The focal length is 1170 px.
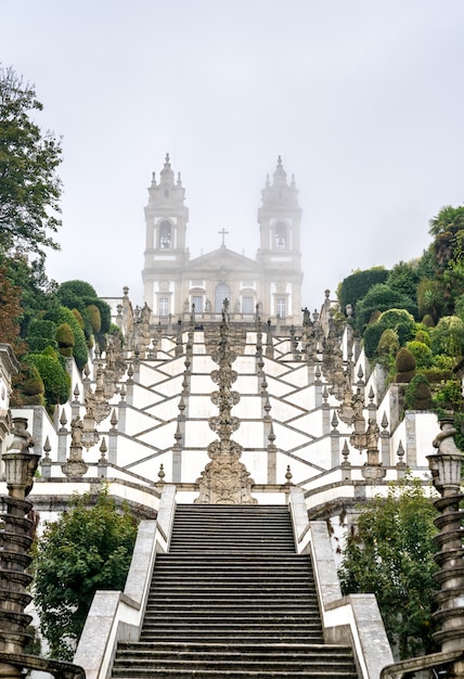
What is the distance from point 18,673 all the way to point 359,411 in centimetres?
2421

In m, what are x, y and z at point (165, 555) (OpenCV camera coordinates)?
(-1.23, 4.00, 21.62)

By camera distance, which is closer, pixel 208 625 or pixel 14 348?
pixel 208 625

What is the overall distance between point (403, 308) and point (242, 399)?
44.3ft

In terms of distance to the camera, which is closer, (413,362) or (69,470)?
(69,470)

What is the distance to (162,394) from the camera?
44500 millimetres

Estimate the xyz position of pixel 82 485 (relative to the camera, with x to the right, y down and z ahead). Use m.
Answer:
(-3.56, 3.48, 27.88)

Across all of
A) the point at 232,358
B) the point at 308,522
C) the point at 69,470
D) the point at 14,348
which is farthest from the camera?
the point at 232,358

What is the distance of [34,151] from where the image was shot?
3781 centimetres

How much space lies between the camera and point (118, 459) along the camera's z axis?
36.4 m

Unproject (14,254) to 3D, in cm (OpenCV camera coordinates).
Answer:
(-733, -287, 3944)

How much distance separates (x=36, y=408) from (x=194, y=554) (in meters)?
15.5

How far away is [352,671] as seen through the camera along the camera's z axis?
16.8 meters

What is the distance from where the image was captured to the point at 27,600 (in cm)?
1428

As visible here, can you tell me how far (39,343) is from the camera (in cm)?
4325

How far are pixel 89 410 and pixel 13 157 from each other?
8425mm

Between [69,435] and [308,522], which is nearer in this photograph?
[308,522]

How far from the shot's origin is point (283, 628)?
18.7m

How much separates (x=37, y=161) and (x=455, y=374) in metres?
15.7

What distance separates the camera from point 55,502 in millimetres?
26875

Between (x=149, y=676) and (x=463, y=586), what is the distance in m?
5.25

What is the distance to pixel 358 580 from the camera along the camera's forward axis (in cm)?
2159

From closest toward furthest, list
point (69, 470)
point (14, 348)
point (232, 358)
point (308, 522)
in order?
point (308, 522) < point (69, 470) < point (14, 348) < point (232, 358)
